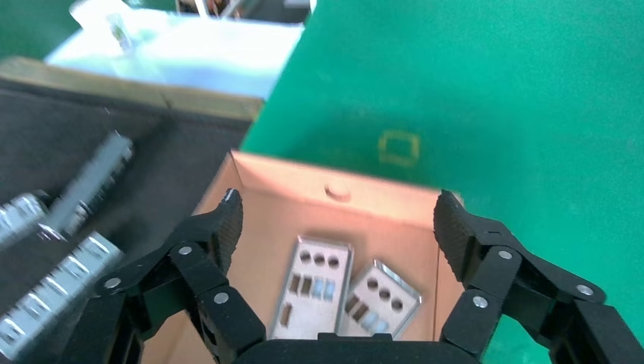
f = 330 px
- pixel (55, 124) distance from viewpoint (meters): 0.414
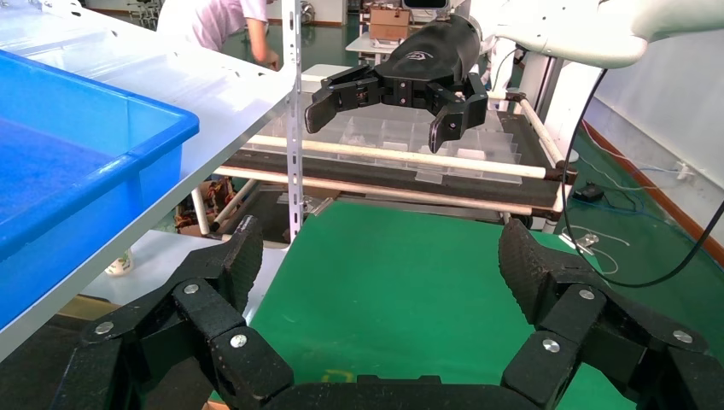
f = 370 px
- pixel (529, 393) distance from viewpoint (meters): 0.072
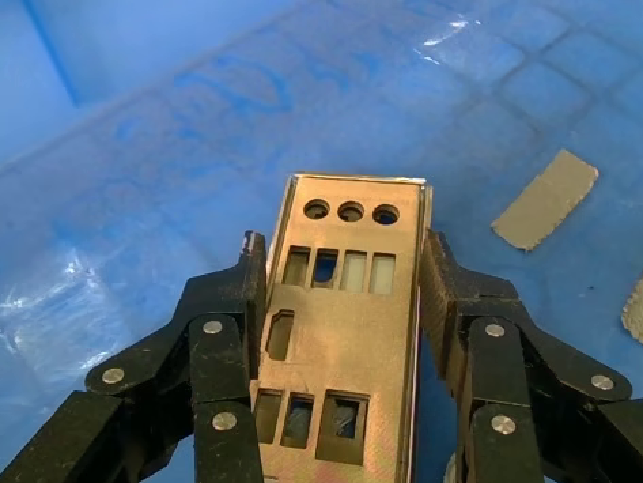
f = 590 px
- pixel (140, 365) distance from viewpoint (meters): 0.112
